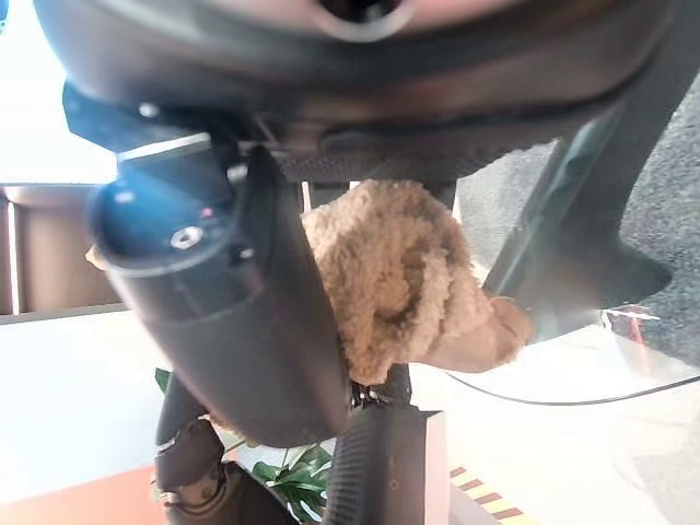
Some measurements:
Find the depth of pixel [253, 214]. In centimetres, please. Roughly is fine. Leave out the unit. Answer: 6
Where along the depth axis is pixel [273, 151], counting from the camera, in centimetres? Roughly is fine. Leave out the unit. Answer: 7
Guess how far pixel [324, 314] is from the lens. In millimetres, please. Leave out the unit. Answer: 80
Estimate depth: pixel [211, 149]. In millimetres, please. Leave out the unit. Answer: 55
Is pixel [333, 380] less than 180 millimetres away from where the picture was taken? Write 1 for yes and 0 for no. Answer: 1
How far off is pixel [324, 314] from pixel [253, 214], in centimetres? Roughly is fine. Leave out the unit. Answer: 3
